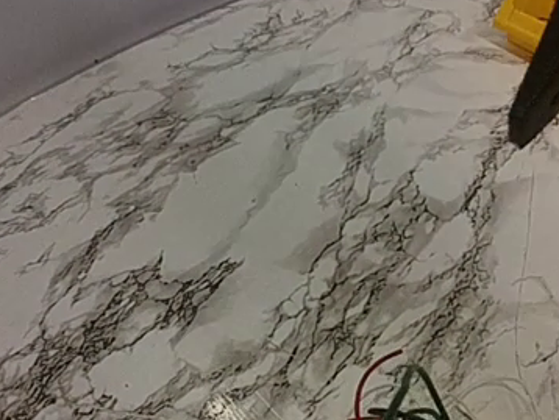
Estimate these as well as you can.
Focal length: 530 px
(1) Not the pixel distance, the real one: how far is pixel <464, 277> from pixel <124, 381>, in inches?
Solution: 8.9 in
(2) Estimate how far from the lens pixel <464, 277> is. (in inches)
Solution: 12.9 in
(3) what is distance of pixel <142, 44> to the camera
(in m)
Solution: 0.558 m
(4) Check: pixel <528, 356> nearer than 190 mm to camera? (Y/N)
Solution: N
